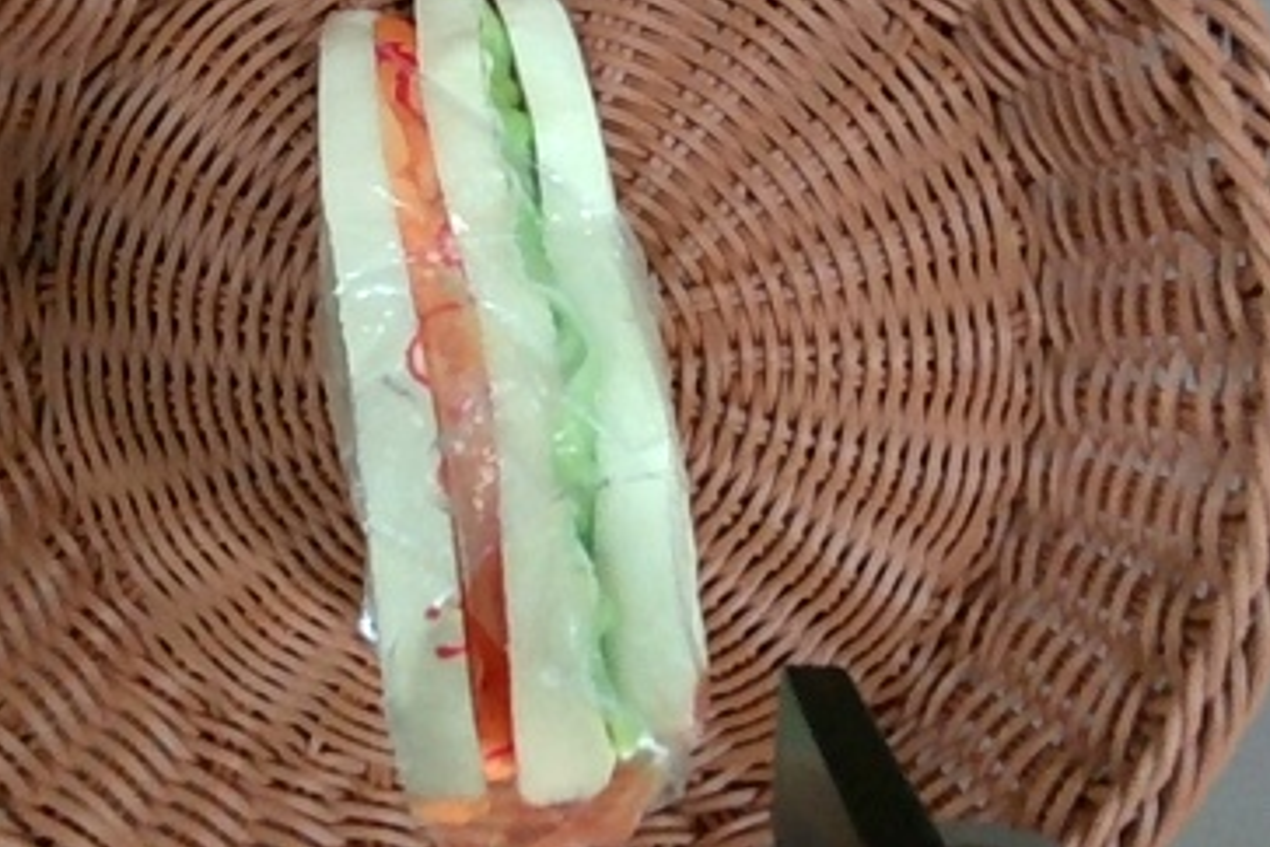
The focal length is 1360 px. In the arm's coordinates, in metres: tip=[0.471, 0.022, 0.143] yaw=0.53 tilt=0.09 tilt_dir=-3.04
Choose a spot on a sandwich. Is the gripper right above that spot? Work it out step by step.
Sandwich: pixel (505, 411)
Going straight down, the gripper lands at: (417, 598)
Error right in the image ≈ 0.011 m
Error up in the image ≈ 0.023 m
Image right, in the arm's axes = (cos(yaw), sin(yaw)) = (cos(0.53), sin(0.53)) = (0.863, 0.506)
Image up, in the arm's axes = (-sin(yaw), cos(yaw)) = (-0.506, 0.863)
Move = error right * image right + error up * image up = 0.011 * (0.863, 0.506) + 0.023 * (-0.506, 0.863) = (-0.002, 0.025) m
New position = tip + move = (0.471, 0.022) + (-0.002, 0.025) = (0.469, 0.047) m
Length of the move = sqrt((-0.002)^2 + 0.025^2) = 0.025 m
Lined up (within 0.02 m)? 0.025 >= 0.02, so no
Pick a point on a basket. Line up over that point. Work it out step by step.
Basket: pixel (970, 306)
Going straight down, the gripper lands at: (417, 598)
Error right in the image ≈ 0.102 m
Error up in the image ≈ 0.025 m
Image right, in the arm's axes = (cos(yaw), sin(yaw)) = (cos(0.53), sin(0.53)) = (0.863, 0.506)
Image up, in the arm's axes = (-sin(yaw), cos(yaw)) = (-0.506, 0.863)
Move = error right * image right + error up * image up = 0.102 * (0.863, 0.506) + 0.025 * (-0.506, 0.863) = (0.075, 0.073) m
New position = tip + move = (0.471, 0.022) + (0.075, 0.073) = (0.546, 0.095) m
Length of the move = sqrt(0.075^2 + 0.073^2) = 0.105 m
Lined up already (within 0.02 m)? 0.105 >= 0.02, so no
